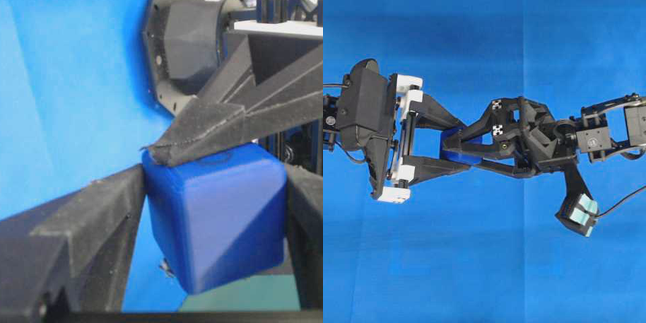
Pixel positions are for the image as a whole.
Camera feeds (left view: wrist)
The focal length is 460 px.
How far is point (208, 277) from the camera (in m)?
0.134
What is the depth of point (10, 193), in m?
0.384
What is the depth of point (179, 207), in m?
0.124
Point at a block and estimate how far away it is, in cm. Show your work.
Location: (216, 218)
Endpoints: (212, 154), (224, 284)
Apparent size = √((224 - 212)² + (284 - 154)²) = 131 px
Actual size ≈ 3.9 cm
Distance = focal length × actual size / apparent size = 460 × 3.9 / 131 = 13.7 cm
